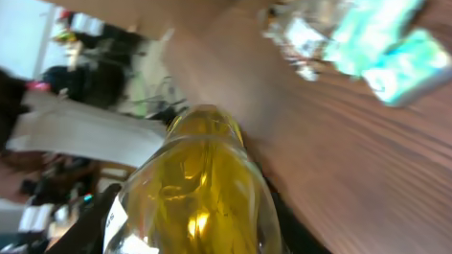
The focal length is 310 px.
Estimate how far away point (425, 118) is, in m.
0.319
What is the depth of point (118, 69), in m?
3.562
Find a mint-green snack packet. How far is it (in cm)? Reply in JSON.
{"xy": [417, 66], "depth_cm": 31.1}
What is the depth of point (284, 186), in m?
0.455
